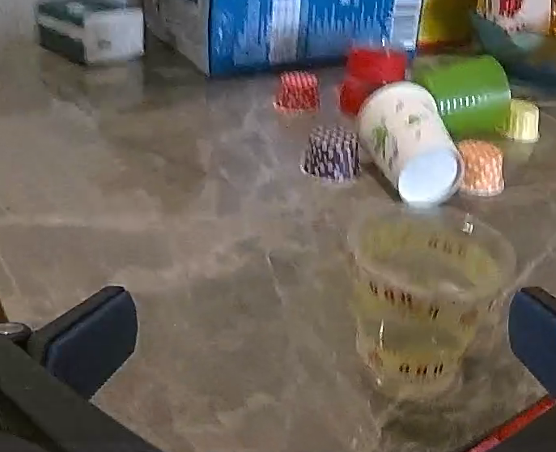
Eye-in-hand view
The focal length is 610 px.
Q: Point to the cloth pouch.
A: Not in view
Q: please estimate depth for the bowl
Measure in inches.
A: Roughly 26.9 inches
Q: camera to the point at (310,348) distance pls
Measure in inches.
A: Roughly 12.2 inches
Q: distance camera the point at (350,202)
Measure in inches.
A: Roughly 17.4 inches
Q: At which pixel can you see the table, and how far away, in inches?
A: (175,213), 16.5 inches
